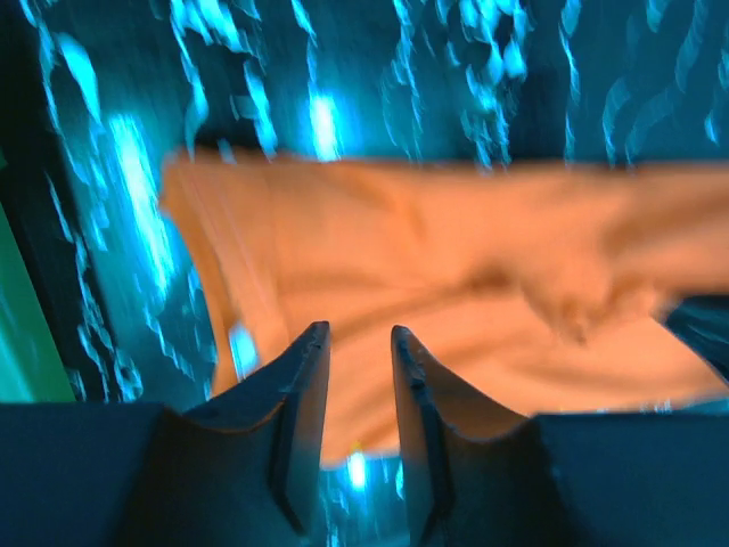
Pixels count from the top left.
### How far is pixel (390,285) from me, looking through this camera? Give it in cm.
24.7 centimetres, roughly.

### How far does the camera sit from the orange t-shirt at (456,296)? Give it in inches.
Roughly 10.3 inches.

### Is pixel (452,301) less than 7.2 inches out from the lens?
No.

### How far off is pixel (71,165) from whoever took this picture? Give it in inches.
I'd estimate 7.4 inches.

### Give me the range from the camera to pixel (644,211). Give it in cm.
Its depth is about 27.7 centimetres.

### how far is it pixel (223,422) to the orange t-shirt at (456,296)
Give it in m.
That's roughly 0.206 metres.

